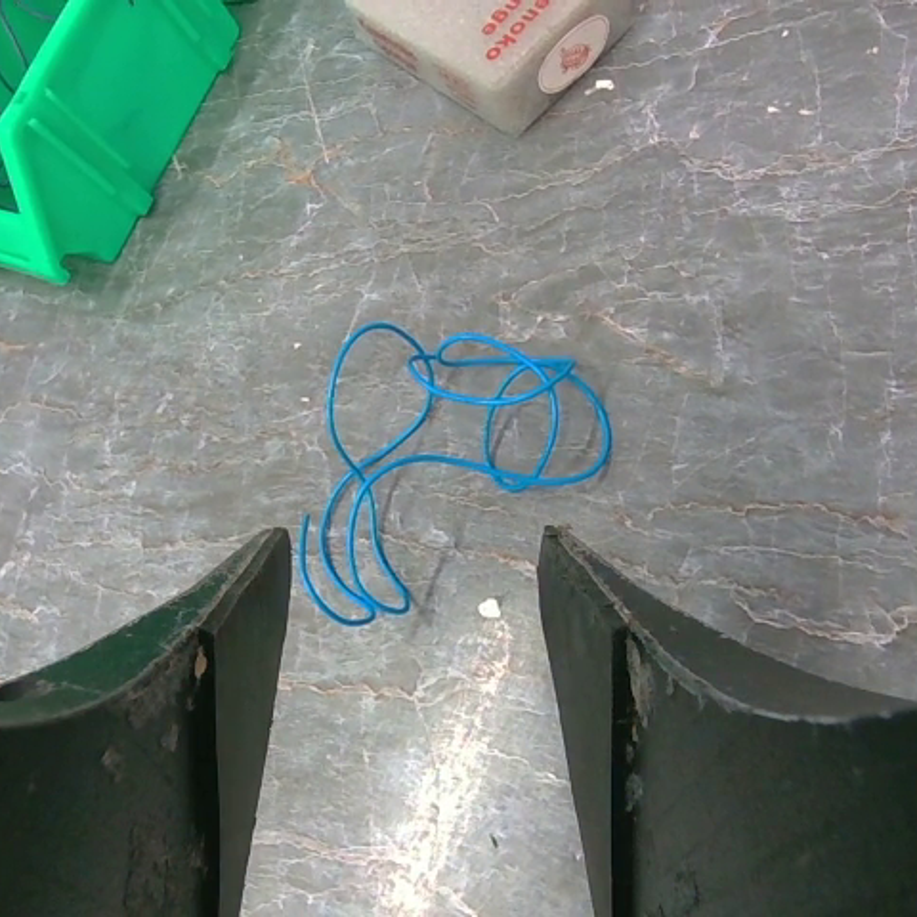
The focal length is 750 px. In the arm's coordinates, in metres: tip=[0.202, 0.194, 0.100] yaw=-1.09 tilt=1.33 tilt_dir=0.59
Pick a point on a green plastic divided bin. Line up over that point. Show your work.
Green plastic divided bin: pixel (113, 81)
Going straight down, the gripper lands at: (535, 630)
Offset right in the image ≈ -0.161 m
Offset up in the image ≈ 0.251 m
Image right, in the arm's axes = (cos(yaw), sin(yaw)) = (cos(-1.09), sin(-1.09)) = (0.462, -0.887)
Image up, in the arm's axes = (-sin(yaw), cos(yaw)) = (0.887, 0.462)
Move = offset right × image right + offset up × image up = -0.161 × (0.462, -0.887) + 0.251 × (0.887, 0.462) = (0.148, 0.259) m
Goal = tip + move = (0.202, 0.194) + (0.148, 0.259) = (0.350, 0.453) m
Distance to move = √(0.148² + 0.259²) = 0.298 m
Already lined up (within 0.02 m)? 0.298 ≥ 0.02, so no
